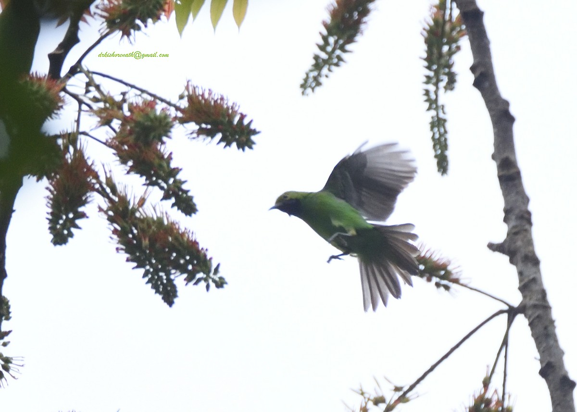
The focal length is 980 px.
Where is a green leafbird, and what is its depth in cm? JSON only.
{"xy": [354, 211], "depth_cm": 110.4}
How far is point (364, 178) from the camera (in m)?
1.112
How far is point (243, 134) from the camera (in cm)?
67.5
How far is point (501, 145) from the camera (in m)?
0.638
